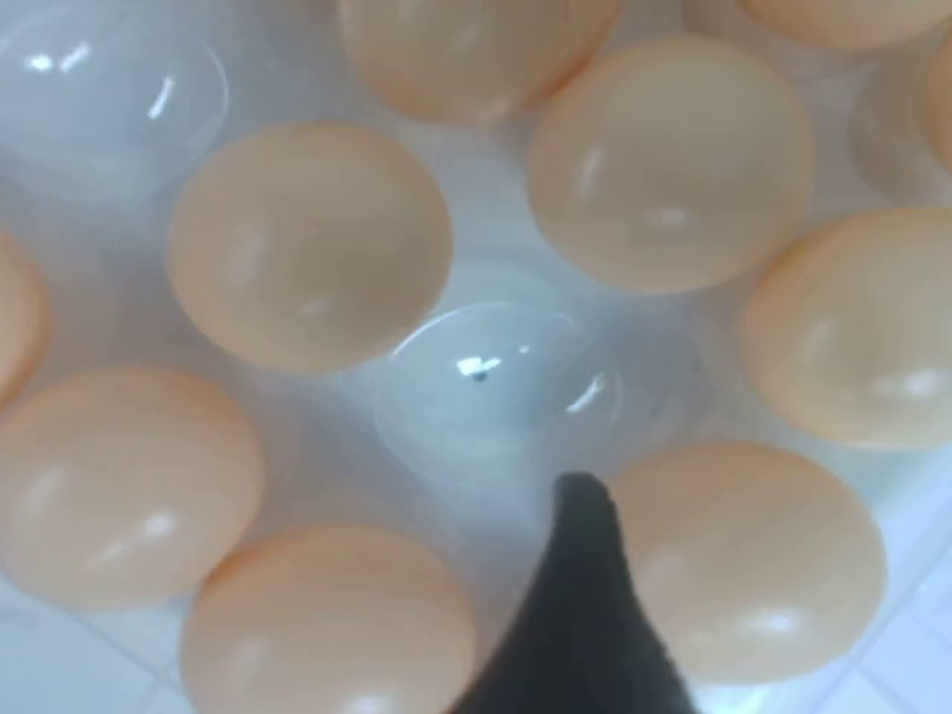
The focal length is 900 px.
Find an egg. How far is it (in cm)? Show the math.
Pixel: (757, 571)
Endpoints: (726, 443), (788, 677)
Size in the image = sqrt((788 - 726)**2 + (677 - 443)**2) = 242 px
Actual size ~ 4.0 cm
Depth = focal length * actual size / size in the image = 900 * 4.0 / 242 = 14.9 cm
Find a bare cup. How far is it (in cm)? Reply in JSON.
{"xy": [500, 390], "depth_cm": 18.5}
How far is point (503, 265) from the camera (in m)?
0.181
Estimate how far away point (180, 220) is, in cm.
15.4
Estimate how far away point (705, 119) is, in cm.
14.3
